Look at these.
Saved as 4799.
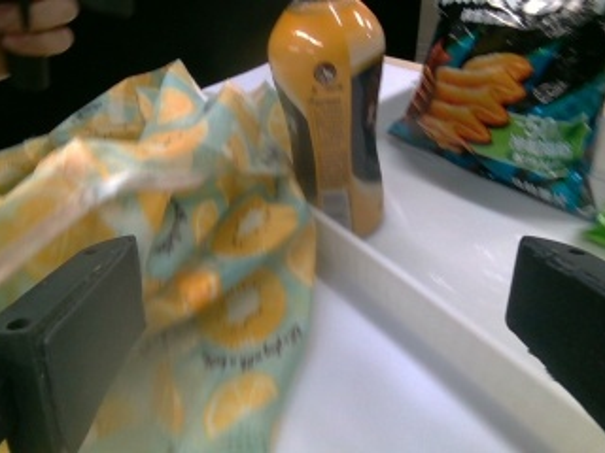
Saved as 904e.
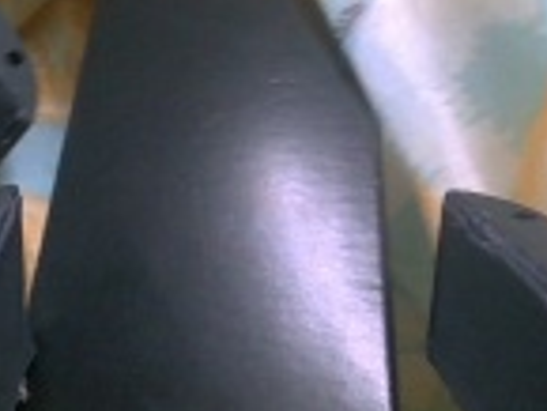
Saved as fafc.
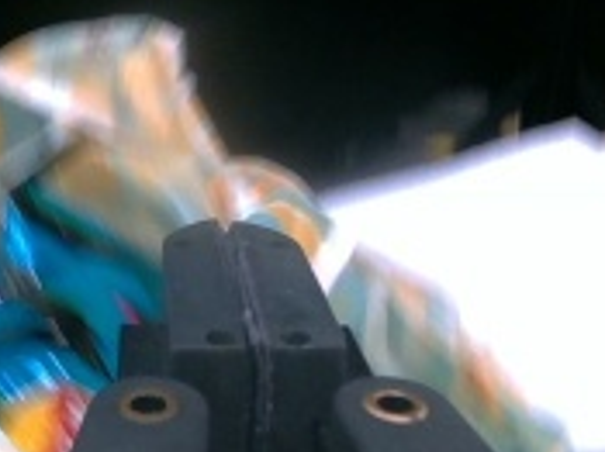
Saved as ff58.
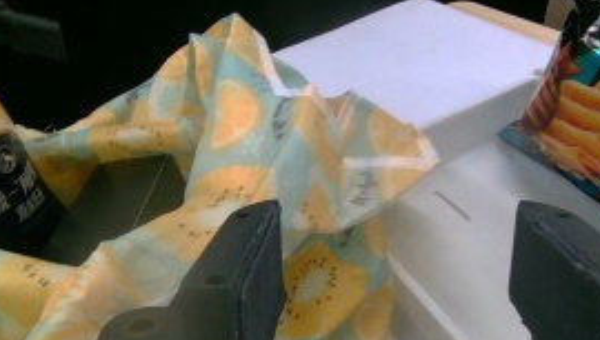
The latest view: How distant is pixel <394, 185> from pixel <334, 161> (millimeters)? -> 31
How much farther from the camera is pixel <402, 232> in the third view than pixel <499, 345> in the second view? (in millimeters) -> 453
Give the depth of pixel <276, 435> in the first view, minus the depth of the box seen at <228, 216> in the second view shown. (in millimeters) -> 60
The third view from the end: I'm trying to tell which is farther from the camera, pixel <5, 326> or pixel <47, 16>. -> pixel <47, 16>
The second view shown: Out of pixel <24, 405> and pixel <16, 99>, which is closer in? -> pixel <24, 405>
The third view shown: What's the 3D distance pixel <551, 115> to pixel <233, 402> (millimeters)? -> 1689
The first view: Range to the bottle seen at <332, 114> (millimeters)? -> 209
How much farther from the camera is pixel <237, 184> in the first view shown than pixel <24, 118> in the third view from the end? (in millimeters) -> 70
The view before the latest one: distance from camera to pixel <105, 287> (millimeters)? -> 147
